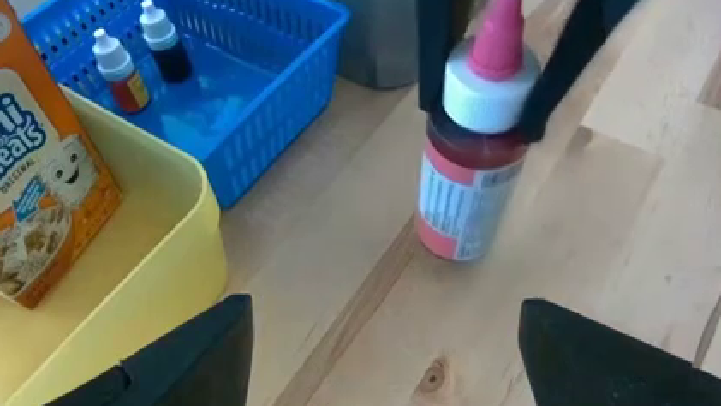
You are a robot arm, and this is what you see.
The spot at (500, 358) sits 22cm from the camera.
The spot at (5, 262) appears at a camera distance of 22cm.
The direct distance between the spot at (442, 256) and the spot at (5, 262) works out to 18cm.
Straight-line distance, the spot at (500, 358) to the spot at (271, 91): 15cm.
Out of the spot at (607, 71) and the spot at (271, 91), the one further from the camera is the spot at (607, 71).
The estimated depth of the spot at (182, 23) from the camera is 35cm.
